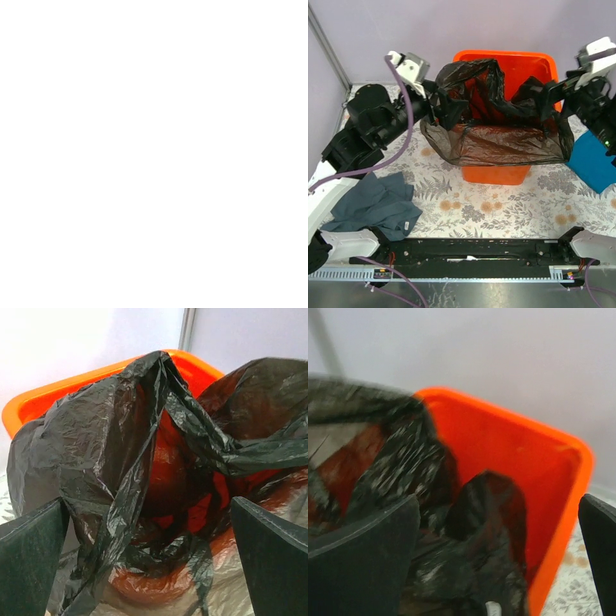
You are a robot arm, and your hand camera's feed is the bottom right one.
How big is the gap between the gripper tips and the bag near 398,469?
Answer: 0.157 m
